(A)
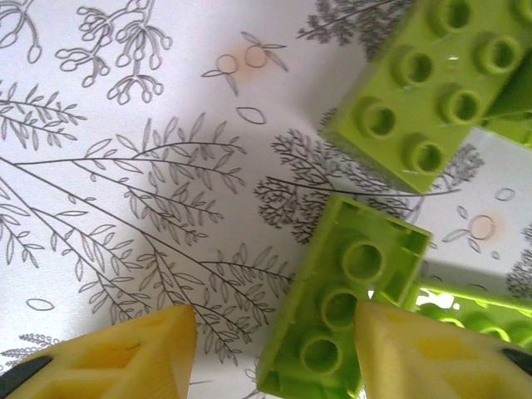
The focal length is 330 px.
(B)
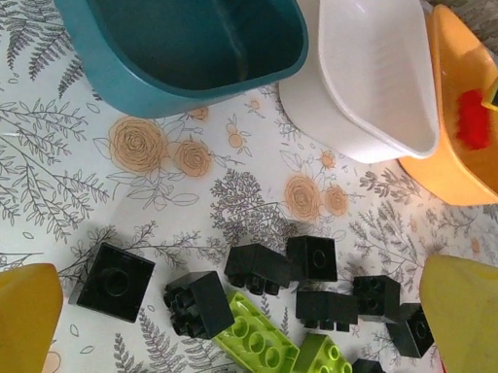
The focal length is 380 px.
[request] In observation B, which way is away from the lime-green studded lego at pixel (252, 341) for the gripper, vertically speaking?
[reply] up
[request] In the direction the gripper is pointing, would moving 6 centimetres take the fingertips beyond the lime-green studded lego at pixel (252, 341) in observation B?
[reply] no
